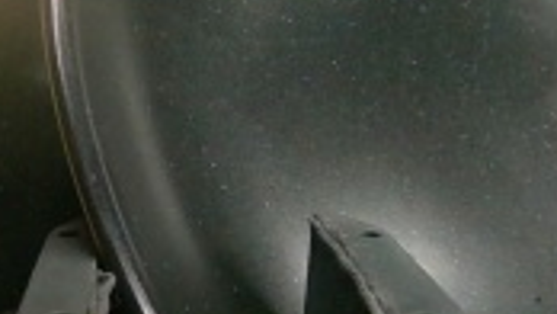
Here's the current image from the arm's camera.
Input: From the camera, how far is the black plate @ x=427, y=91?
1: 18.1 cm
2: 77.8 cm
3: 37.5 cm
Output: 1
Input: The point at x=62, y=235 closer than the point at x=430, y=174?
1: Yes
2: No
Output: 1
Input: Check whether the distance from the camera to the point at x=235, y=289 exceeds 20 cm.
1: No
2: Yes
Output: 1
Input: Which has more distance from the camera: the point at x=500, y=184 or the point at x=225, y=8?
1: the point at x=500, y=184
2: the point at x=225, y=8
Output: 1
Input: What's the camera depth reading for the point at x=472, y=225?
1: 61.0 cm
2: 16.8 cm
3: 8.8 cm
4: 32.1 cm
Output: 2
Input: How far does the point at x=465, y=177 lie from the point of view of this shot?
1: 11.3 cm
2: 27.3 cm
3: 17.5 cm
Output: 3
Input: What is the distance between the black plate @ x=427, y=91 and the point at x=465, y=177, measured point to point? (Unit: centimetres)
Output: 2.3 cm
